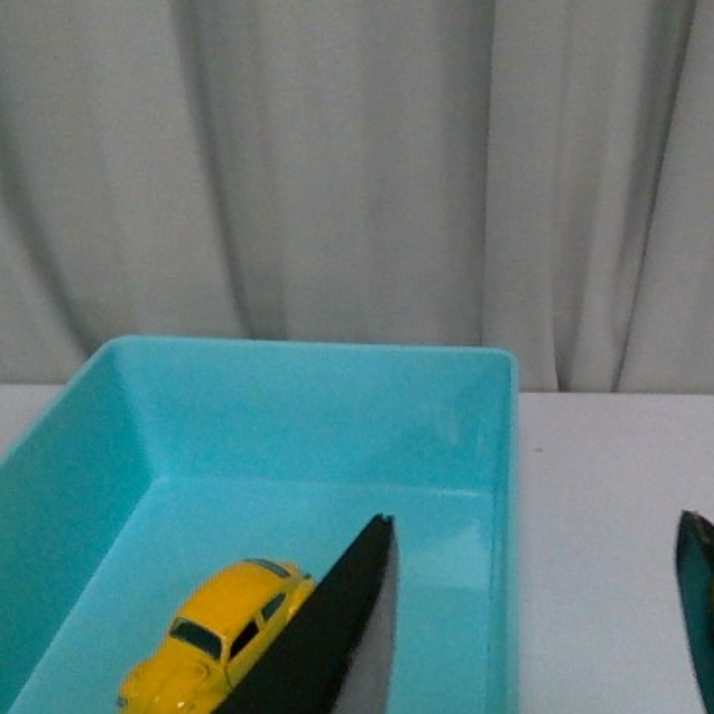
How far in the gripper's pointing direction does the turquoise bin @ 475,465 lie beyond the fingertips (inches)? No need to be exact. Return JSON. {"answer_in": 12}
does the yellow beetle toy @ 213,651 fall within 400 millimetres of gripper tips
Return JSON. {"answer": true}
